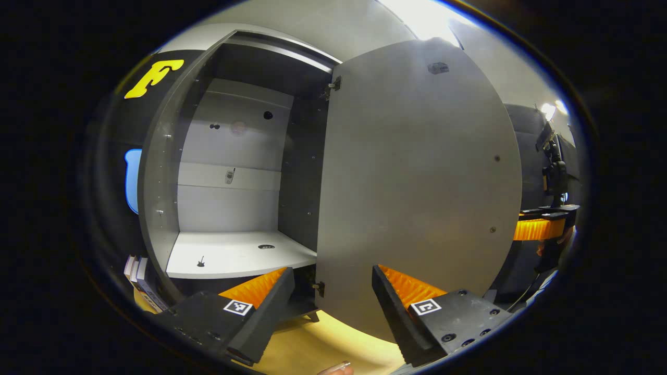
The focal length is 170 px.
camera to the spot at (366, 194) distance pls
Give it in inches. 11.3
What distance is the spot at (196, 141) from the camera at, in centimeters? 38.1
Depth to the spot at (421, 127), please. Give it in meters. 0.213
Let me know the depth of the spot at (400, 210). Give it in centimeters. 23.7
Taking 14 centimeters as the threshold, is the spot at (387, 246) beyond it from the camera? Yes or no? Yes.
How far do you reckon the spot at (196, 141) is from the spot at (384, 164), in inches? 21.7
